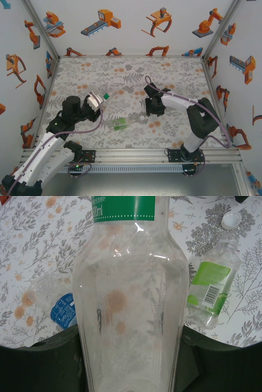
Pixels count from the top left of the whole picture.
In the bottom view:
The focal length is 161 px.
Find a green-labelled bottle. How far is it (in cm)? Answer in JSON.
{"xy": [210, 290], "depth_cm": 23.8}
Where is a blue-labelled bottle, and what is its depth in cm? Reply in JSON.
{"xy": [61, 311], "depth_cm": 28.5}
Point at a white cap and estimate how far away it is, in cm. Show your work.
Pixel: (231, 220)
Edge pixels: (224, 228), (237, 212)
Size in the image = sqrt((237 - 224)^2 + (228 - 212)^2) = 21 px
True size: about 3.7 cm
Depth = focal length * true size / size in the image = 161 * 3.7 / 21 = 28.4 cm
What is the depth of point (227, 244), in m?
0.259
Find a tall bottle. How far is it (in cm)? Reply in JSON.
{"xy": [131, 298], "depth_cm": 7.3}
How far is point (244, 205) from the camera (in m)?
0.305
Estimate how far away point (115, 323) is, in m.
0.076
